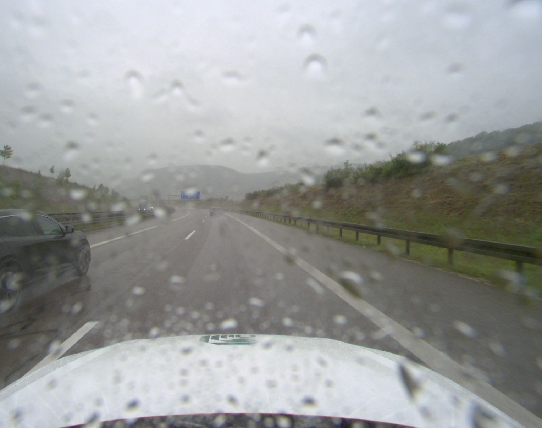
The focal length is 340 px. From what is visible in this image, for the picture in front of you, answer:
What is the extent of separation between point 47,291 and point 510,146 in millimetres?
24042

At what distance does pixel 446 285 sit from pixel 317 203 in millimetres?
32704

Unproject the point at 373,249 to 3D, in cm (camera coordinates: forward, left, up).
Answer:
(1224, -334, -117)

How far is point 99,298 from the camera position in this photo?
5.48 metres

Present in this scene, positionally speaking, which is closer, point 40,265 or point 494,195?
point 40,265

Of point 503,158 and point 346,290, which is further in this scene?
point 503,158

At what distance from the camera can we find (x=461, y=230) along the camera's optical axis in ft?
49.5

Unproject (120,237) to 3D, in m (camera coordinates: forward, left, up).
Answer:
(17.51, 8.10, -1.26)

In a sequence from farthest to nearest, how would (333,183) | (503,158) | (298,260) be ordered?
(333,183) → (503,158) → (298,260)

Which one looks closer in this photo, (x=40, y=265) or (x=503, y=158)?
(x=40, y=265)

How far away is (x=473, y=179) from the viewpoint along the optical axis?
64.0ft

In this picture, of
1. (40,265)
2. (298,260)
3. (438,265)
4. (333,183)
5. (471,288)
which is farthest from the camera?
(333,183)

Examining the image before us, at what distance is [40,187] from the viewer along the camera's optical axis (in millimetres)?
68412

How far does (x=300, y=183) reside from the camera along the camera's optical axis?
62988 millimetres

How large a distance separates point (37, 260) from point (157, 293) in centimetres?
209

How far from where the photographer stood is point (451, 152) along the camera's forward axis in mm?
25897

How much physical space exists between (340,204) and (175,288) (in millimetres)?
28154

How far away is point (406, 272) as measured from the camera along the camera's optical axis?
8129 mm

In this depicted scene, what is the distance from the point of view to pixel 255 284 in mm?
6822

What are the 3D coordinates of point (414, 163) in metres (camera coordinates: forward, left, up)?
(27.76, -10.59, 3.79)

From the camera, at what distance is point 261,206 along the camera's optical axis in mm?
75021

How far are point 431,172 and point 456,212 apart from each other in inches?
354

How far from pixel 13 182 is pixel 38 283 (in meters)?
69.9
